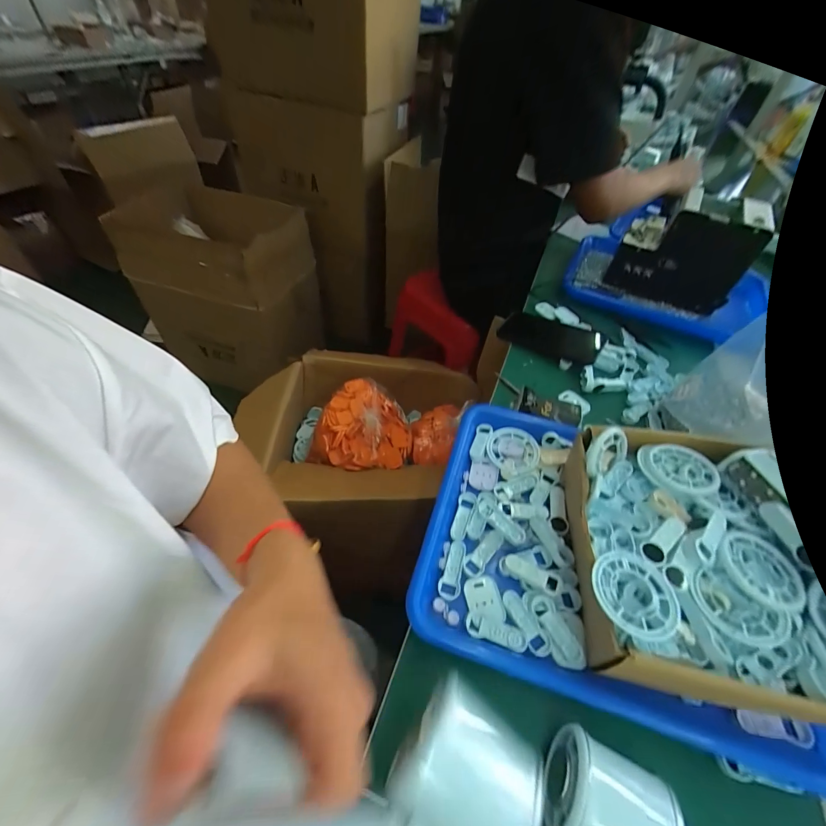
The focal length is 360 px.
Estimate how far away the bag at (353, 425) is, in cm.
73.7
